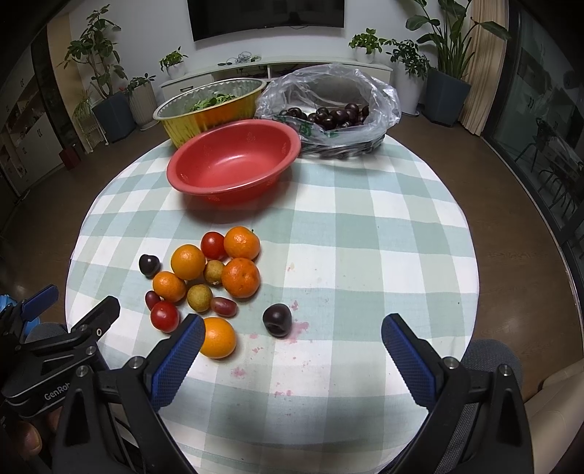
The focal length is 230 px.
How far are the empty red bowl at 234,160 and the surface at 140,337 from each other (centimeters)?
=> 30.7
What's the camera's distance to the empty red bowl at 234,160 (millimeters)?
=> 354
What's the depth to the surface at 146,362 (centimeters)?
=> 6.4
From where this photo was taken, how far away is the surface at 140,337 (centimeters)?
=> 19.7
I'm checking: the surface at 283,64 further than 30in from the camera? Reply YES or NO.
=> YES.
